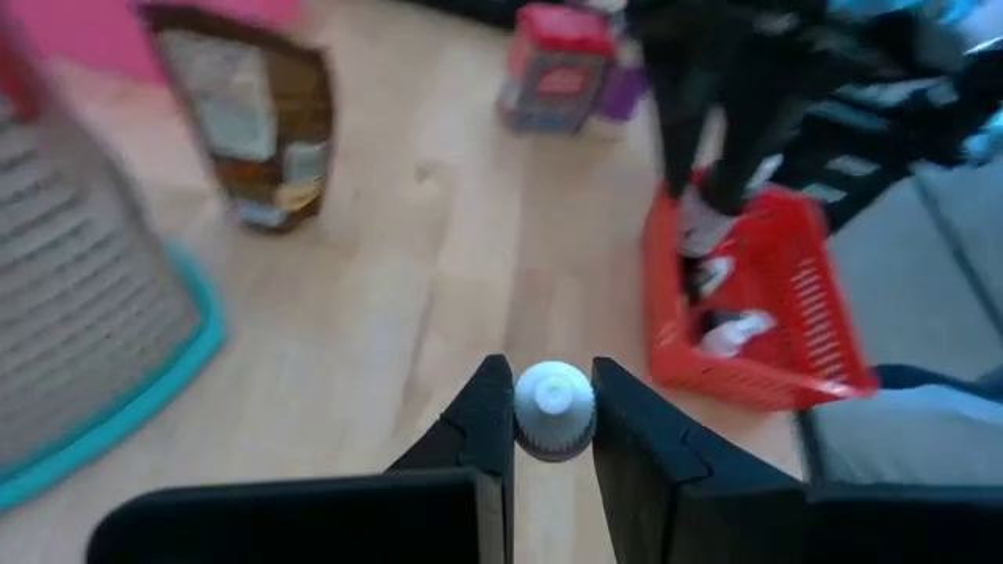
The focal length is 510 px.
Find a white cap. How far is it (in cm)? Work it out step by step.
Pixel: (555, 397)
Endpoints: (554, 361), (554, 459)
Size in pixels = 459 - 361 = 98 px
True size ≈ 1.7 cm
Distance from the camera = focal length · true size / size in pixels = 510 · 1.7 / 98 = 8.8 cm
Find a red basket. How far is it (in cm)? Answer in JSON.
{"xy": [812, 347], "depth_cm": 30.1}
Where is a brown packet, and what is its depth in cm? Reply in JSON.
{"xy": [248, 77], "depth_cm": 23.2}
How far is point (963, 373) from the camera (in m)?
1.584
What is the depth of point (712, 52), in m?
0.196
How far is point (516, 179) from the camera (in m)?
0.370
